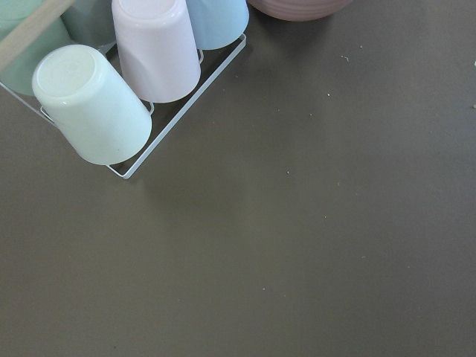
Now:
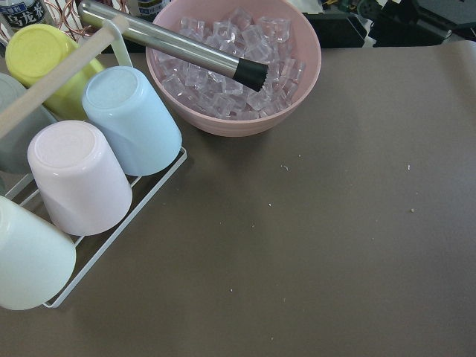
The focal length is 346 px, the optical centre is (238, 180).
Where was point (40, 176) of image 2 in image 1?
[123, 27]
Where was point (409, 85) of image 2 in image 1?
out of view
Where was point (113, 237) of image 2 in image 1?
[176, 119]
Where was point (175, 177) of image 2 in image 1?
[234, 64]
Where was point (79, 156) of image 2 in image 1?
[161, 10]
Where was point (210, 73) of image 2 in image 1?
out of view
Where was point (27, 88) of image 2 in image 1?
out of view
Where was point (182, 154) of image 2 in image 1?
[241, 41]
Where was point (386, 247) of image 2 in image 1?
[443, 140]
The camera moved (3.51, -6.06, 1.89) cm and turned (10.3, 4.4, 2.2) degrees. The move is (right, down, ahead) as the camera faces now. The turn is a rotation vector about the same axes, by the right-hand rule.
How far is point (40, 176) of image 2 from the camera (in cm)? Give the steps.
Match in image 1: (123, 27)
Lens distortion: small
With the camera's turn undone = (123, 27) rotated by (-10.3, -4.4, -2.2) degrees = (96, 98)
Shift in y = 98 - 176 = -78 px
Pixels from centre = 98 - 180 = -82 px
Depth = (focal length × move down - pixels from centre × move ahead) / shift = (346 × (-6.06) - (-82) × 1.89) / (-78) = (-2096.76 - (-154.98)) / (-78) = -1941.78 / (-78) = 24.9 cm
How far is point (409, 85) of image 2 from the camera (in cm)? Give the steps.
Match in image 1: out of view, so can't triangulate
Depth ≈ 50.8 cm
